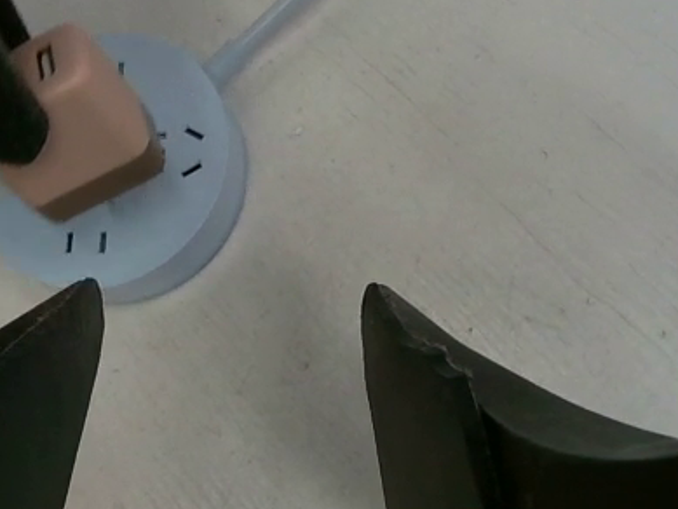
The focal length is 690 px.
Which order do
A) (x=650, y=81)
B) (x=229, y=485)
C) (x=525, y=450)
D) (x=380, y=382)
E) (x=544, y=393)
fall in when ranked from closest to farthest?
1. (x=525, y=450)
2. (x=544, y=393)
3. (x=380, y=382)
4. (x=229, y=485)
5. (x=650, y=81)

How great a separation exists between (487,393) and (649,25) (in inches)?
8.80

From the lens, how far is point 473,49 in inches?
10.57

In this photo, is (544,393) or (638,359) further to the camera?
(638,359)

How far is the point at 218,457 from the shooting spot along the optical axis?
0.241 meters

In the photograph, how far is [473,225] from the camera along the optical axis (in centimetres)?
25.3

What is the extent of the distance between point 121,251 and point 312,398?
8.5 cm

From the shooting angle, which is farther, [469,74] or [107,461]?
[469,74]

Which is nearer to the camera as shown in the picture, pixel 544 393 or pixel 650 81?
pixel 544 393

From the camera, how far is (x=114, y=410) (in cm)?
24.7

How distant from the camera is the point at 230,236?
259 mm

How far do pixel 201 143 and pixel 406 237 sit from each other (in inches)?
3.22

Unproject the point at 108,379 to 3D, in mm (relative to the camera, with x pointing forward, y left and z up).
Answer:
(250, 86, -47)

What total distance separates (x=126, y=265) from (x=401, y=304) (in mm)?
132

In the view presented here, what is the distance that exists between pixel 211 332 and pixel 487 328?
98 millimetres

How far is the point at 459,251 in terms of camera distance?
0.251m

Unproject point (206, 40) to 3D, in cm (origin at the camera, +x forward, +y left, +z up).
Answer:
(27.9, 5.6, 9.0)

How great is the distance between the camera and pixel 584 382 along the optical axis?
0.783ft

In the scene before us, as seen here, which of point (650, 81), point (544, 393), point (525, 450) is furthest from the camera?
point (650, 81)

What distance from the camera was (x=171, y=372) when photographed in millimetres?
249

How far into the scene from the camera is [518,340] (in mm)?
243

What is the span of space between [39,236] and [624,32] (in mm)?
231

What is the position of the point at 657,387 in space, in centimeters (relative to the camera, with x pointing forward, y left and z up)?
(23.7, -10.3, -4.3)
